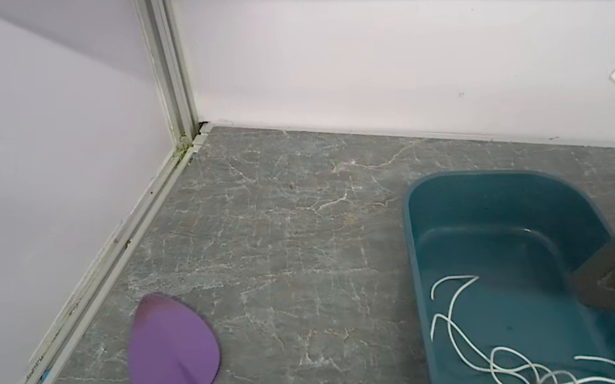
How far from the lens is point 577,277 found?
0.780 ft

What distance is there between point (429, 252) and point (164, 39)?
1.410 ft

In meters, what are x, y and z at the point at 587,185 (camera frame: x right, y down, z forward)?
(0.314, -0.009, 0.509)

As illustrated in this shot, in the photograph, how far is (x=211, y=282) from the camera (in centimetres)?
44.7

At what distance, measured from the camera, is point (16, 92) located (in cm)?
38.7

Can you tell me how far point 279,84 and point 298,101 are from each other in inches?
1.40

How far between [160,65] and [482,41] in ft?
1.39

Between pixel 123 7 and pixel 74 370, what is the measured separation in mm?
378

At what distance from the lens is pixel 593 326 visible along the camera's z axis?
0.38m

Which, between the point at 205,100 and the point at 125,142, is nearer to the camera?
the point at 125,142

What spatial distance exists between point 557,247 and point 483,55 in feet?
0.80

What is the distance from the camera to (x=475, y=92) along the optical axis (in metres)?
0.59

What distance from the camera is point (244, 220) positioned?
508 mm

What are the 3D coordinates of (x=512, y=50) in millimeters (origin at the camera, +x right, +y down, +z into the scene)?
(252, -164, 547)

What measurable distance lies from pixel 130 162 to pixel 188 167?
0.07 meters

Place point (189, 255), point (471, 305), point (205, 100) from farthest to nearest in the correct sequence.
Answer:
point (205, 100)
point (189, 255)
point (471, 305)

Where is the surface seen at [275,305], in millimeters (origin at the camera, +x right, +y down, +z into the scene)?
(-30, 97, 422)

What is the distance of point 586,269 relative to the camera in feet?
0.77

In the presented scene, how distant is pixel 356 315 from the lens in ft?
1.34

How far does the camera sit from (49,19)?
1.374 feet

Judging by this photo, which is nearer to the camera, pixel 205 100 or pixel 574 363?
pixel 574 363

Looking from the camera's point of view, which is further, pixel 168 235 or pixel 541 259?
pixel 168 235

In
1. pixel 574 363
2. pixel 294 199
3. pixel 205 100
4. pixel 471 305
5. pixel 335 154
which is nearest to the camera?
pixel 574 363
